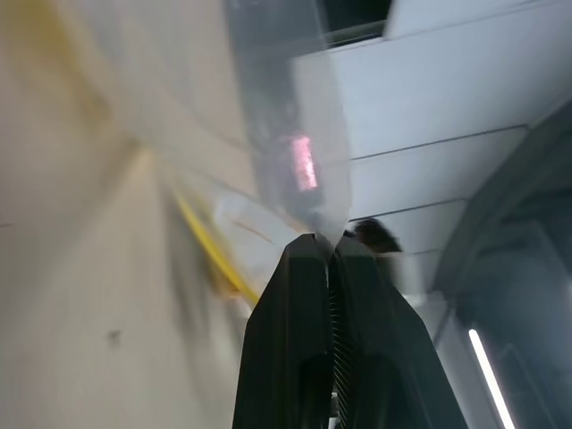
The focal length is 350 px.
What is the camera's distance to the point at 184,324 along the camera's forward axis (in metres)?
0.257

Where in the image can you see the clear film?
[286,133]

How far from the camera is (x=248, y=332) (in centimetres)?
6.7

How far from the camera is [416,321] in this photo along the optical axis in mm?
66

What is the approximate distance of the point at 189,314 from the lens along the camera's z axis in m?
0.270

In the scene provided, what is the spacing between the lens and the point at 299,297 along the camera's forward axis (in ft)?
0.224

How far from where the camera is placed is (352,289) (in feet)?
0.226

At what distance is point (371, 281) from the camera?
7.1cm

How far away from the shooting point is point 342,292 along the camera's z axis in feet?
0.230

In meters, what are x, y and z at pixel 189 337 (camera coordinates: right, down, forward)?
(-0.071, 0.089, 0.262)
